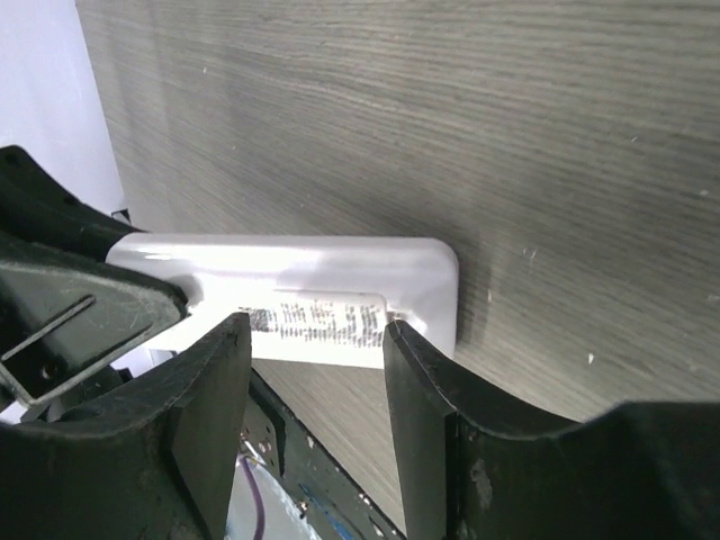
Which object, point 96,32 or point 605,90, has more distance to the camera? -> point 96,32
Would you say point 344,518 is behind point 639,100, depth-wise, from the camera's view? True or false? -> true
How far from point 639,100 is point 213,308? -> 0.139 meters
Of point 21,250 and point 44,218, which has the smaller depth? -> point 21,250
need distance point 344,518 to point 96,32 -> 0.436 meters
I'd like the distance from the camera to point 213,308. -> 0.172 meters
Please compute the straight-line distance between point 21,250 and point 44,218. -> 0.033 meters
